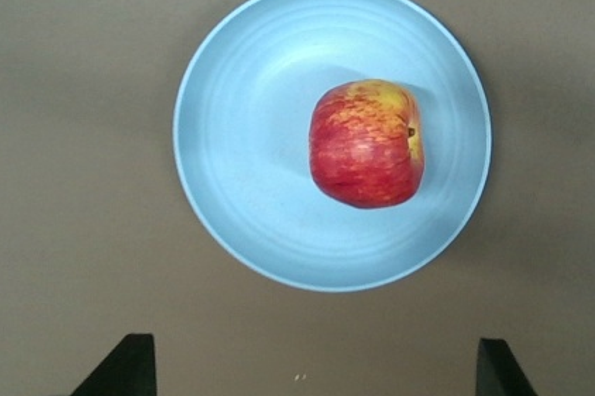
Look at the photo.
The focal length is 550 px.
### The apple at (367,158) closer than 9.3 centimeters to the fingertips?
No

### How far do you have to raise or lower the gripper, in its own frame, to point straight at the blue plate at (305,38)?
Up by 12.4 centimeters

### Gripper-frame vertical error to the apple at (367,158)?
Up by 5.4 centimeters

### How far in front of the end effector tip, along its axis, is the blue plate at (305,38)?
19.0 centimeters

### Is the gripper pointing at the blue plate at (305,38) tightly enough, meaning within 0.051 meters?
No

